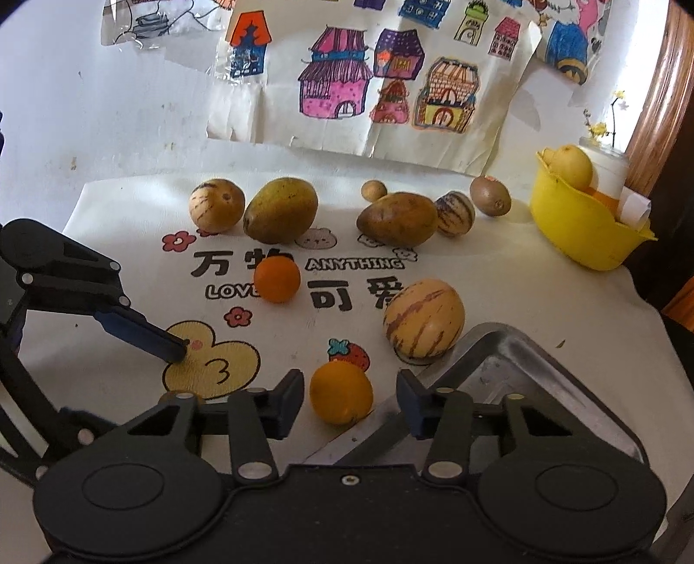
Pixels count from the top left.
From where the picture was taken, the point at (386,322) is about 20.8 cm away.
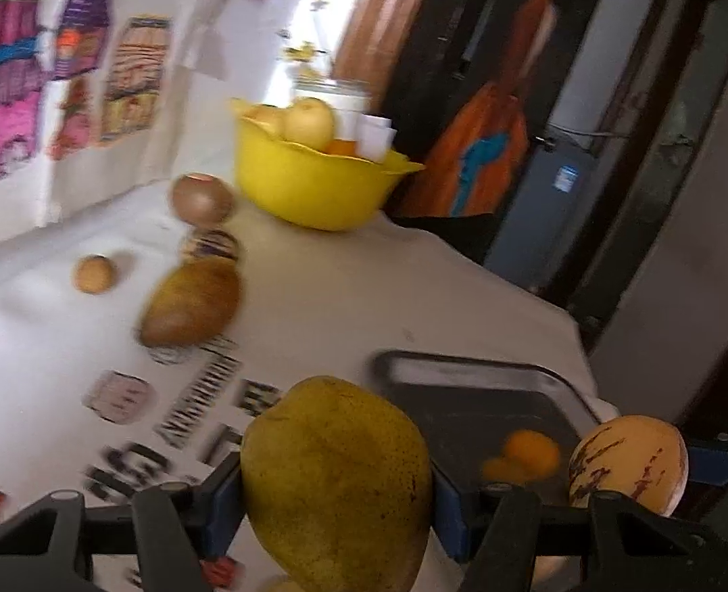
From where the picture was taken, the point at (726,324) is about 100.1 cm away.
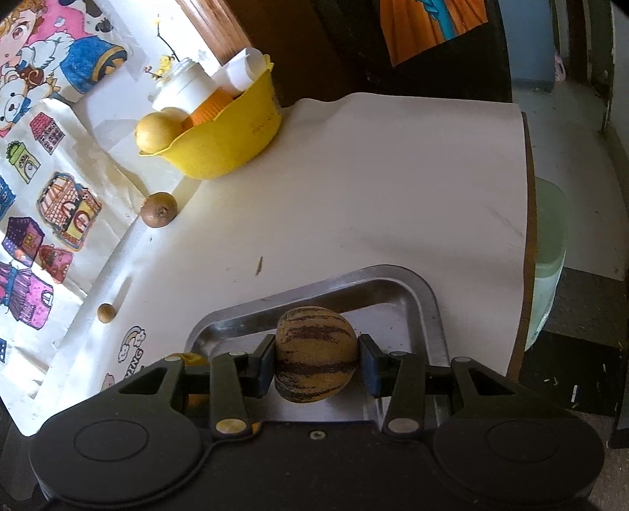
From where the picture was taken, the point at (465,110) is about 26.7 cm away.
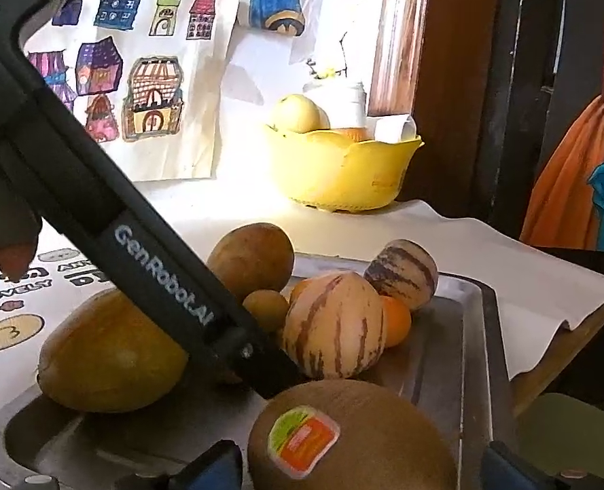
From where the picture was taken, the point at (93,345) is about 18.8 cm away.
